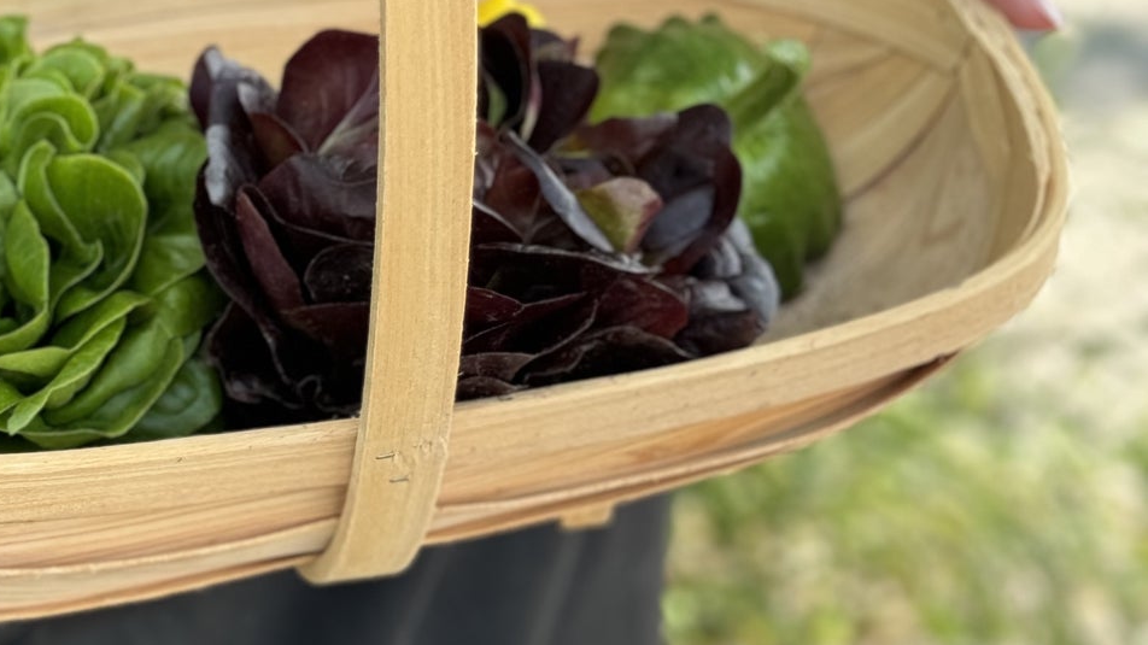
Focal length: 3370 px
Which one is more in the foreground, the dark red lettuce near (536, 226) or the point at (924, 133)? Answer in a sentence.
Comparing how far the dark red lettuce near (536, 226) and the point at (924, 133) are from the camera, the nearer is the dark red lettuce near (536, 226).

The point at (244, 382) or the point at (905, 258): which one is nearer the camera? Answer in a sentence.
When the point at (244, 382) and the point at (905, 258) are compared by distance to the camera, the closer is the point at (244, 382).

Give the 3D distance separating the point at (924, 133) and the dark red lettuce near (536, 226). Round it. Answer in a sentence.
The estimated distance from the dark red lettuce near (536, 226) to the point at (924, 133) is 22 centimetres.

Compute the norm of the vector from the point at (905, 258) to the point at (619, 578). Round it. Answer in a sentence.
The point at (905, 258) and the point at (619, 578) are 18 centimetres apart.

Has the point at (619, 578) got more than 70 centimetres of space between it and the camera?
yes

